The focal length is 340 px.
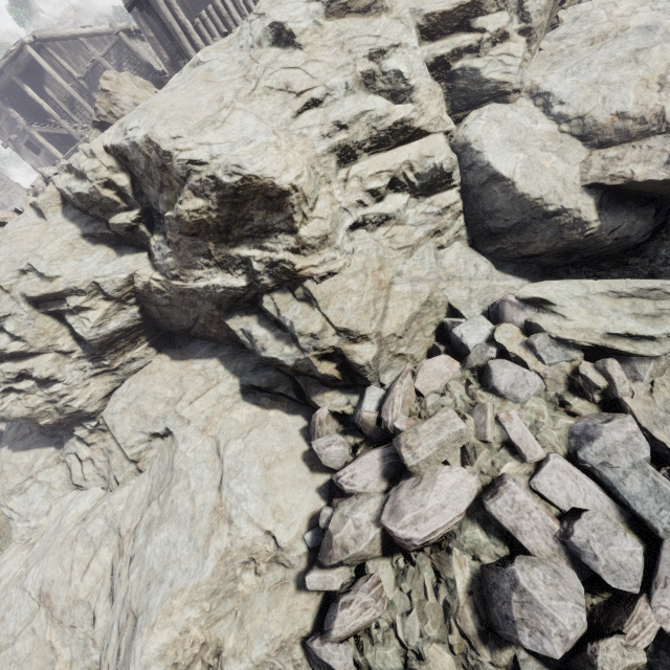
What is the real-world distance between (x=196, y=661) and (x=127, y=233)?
7.33 m

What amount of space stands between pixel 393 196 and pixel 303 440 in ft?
16.5

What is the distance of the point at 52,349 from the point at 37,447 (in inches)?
165

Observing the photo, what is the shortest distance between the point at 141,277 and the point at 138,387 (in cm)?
302

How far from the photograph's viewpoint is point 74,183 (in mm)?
6465

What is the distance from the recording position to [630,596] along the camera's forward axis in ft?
11.5

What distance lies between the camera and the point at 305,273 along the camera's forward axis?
570 centimetres

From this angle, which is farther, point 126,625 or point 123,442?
point 123,442

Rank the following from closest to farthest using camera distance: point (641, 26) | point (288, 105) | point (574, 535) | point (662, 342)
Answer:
point (574, 535) < point (662, 342) < point (288, 105) < point (641, 26)

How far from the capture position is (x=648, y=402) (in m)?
4.37

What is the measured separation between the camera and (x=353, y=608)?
14.5 ft

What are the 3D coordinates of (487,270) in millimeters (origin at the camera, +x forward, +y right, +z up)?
(6438, 2927, 1237)

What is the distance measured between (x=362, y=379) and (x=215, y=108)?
5.12 m

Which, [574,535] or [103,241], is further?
[103,241]

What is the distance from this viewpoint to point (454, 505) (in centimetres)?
428

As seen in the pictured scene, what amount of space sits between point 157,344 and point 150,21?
20.7 m

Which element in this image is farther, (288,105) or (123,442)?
(123,442)

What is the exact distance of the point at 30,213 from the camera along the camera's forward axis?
25.1 feet

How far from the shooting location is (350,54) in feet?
19.3

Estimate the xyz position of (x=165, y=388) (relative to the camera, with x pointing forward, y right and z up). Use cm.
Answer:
(807, -407, -130)

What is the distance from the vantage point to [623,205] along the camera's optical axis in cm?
567

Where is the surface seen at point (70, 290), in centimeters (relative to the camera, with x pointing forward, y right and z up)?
(683, -539, 91)

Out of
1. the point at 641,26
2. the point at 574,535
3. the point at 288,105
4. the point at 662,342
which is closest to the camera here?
the point at 574,535
